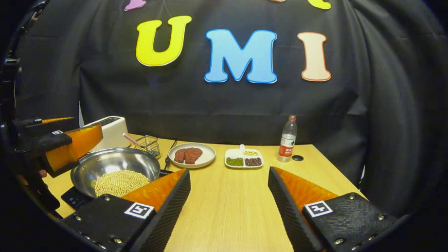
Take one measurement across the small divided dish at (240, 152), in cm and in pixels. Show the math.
True size: about 16.6 cm
Edge pixels: (224, 156), (262, 156)
Size in pixels = 262 - 224 = 38 px
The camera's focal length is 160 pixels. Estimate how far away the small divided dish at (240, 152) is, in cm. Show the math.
Distance = focal length * true size / size in pixels = 160 * 16.6 / 38 = 69.9 cm
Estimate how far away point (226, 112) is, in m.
0.782
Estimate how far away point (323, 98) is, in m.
0.706
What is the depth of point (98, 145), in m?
0.445
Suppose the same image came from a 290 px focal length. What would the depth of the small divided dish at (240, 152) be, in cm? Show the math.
Distance = focal length * true size / size in pixels = 290 * 16.6 / 38 = 126.7 cm
